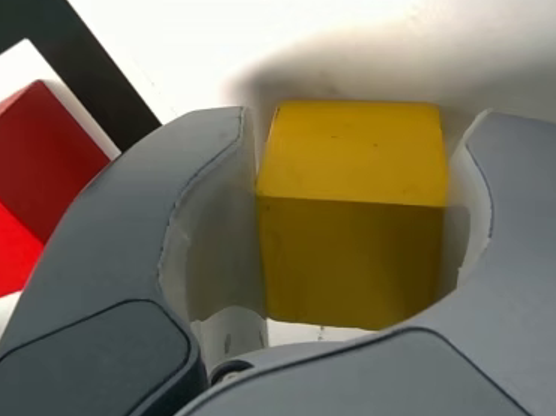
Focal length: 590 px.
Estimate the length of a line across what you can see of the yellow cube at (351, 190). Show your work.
Physical size: about 5.4 cm
Edge pixels: (348, 326), (354, 100)
Apparent size = sqrt((354 - 348)^2 + (326 - 100)^2) = 226 px
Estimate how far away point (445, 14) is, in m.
0.130
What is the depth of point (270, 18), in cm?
13.9
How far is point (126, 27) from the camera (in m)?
0.149
